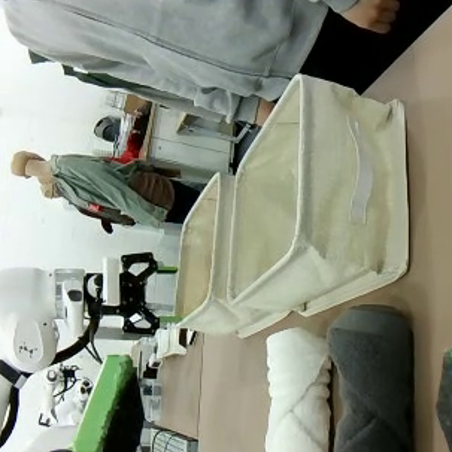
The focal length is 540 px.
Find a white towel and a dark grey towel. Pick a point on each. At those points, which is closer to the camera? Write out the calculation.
White towel: pixel (300, 364), depth ≈ 64.1 cm
Dark grey towel: pixel (369, 340), depth ≈ 50.8 cm
Comparison: 50.8 < 64.1
Closer: dark grey towel
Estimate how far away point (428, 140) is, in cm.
56.9
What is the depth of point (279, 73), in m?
0.87
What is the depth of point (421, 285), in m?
0.54
